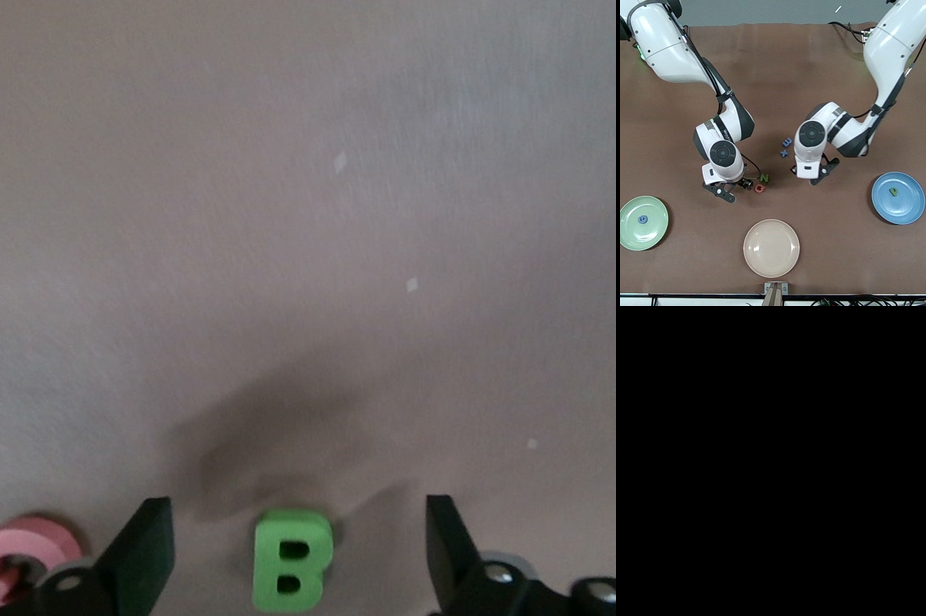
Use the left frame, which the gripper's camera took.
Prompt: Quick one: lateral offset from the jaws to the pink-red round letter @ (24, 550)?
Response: Left 83mm.

